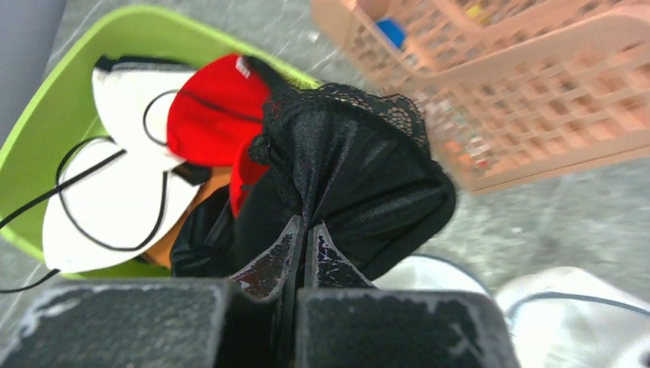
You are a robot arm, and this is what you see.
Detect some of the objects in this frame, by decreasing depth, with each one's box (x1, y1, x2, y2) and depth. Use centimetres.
- blue plastic object: [376, 18, 406, 49]; 42.6 cm
- green plastic basin: [0, 5, 317, 278]; 34.6 cm

